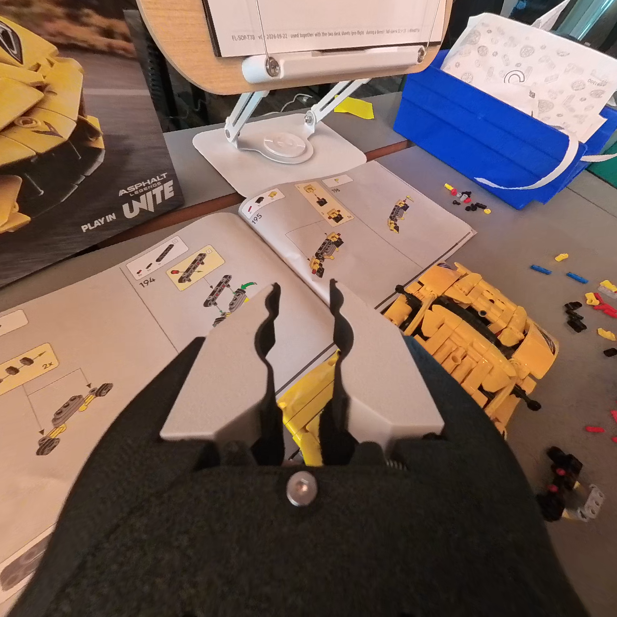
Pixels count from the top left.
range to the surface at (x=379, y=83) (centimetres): 208
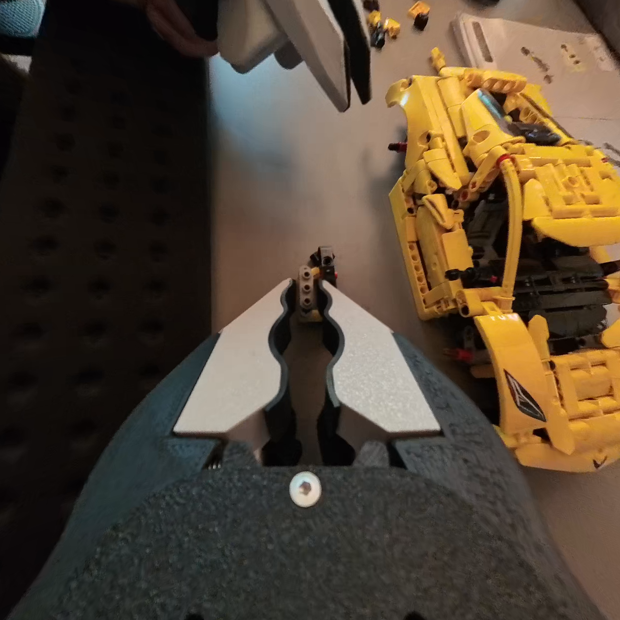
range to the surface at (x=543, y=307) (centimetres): 14
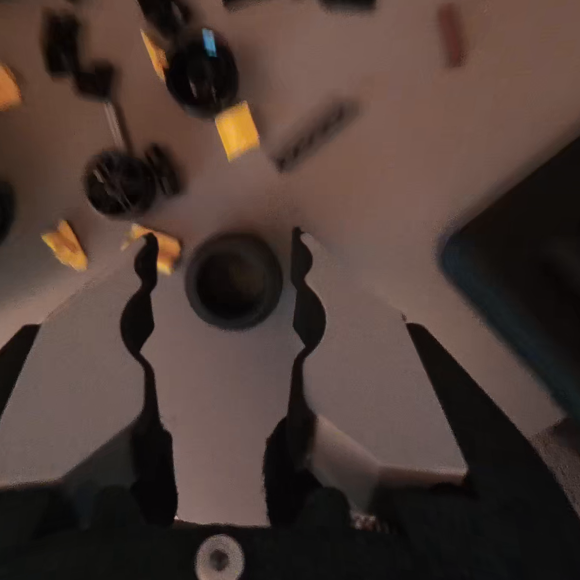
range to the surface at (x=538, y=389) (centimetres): 21
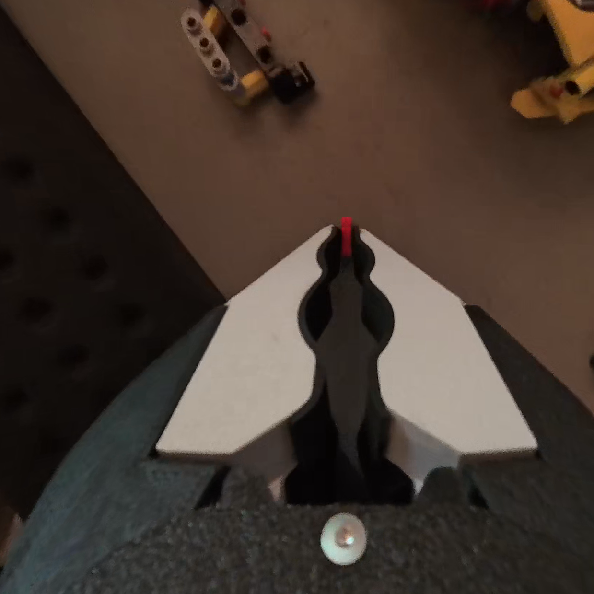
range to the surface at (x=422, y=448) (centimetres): 7
